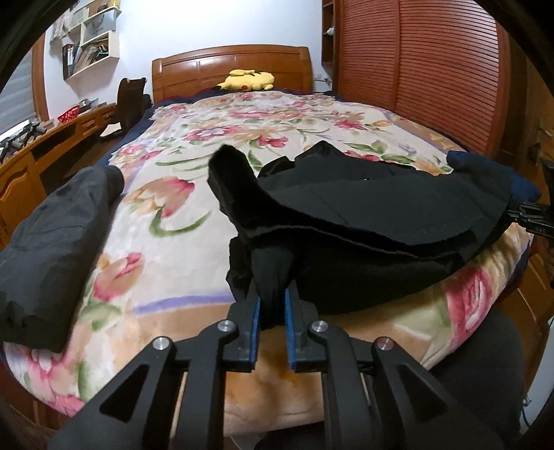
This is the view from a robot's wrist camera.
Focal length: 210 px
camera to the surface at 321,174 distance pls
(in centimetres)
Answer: 33.6 cm
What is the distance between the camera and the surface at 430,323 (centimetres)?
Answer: 15.1 cm
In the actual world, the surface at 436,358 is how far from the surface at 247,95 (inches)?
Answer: 67.6 in
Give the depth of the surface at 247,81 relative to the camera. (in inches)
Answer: 53.9 in
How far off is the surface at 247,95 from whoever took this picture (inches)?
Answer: 53.7 in
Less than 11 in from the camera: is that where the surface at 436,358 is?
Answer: Yes
